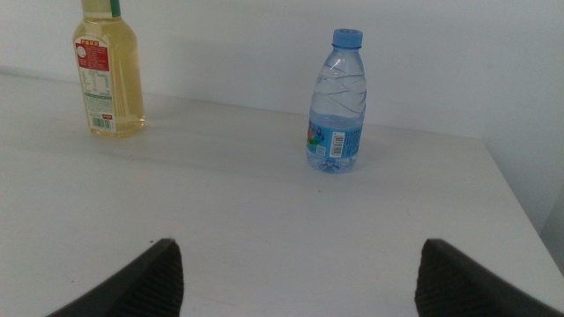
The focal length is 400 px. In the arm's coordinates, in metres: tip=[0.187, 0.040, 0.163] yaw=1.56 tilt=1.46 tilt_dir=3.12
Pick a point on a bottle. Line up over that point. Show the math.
Bottle: at (337, 108)
Spot straight below the gripper: below the image
Gap right in the image ≈ 0.063 m
Gap up in the image ≈ 0.340 m
Image right, in the arm's axes = (cos(yaw), sin(yaw)) = (cos(1.56), sin(1.56)) = (0.011, 1.000)
Image up, in the arm's axes = (-sin(yaw), cos(yaw)) = (-1.000, 0.011)
Move = gap right × image right + gap up × image up = 0.063 × (0.011, 1.000) + 0.340 × (-1.000, 0.011) = (-0.339, 0.067) m
New position = tip + move = (0.187, 0.040) + (-0.339, 0.067) = (-0.152, 0.107) m
Distance to move = √((-0.339)² + 0.067²) = 0.346 m
Lined up already (within 0.02 m)? 0.346 ≥ 0.02, so no
